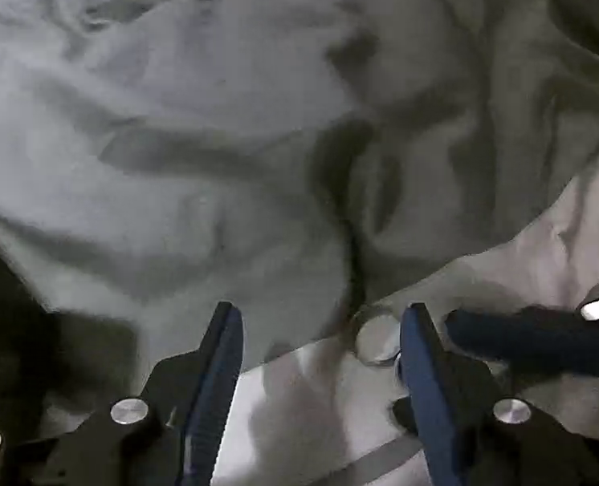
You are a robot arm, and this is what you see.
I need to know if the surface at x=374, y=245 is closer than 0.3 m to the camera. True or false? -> True.
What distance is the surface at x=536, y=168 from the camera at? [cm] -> About 19.7 cm.
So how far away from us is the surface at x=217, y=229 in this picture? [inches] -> About 6.6 in.
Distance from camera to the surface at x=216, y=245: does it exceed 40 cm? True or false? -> False.
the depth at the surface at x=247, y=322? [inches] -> About 6.4 in.
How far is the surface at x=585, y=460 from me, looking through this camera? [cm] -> About 6.5 cm.
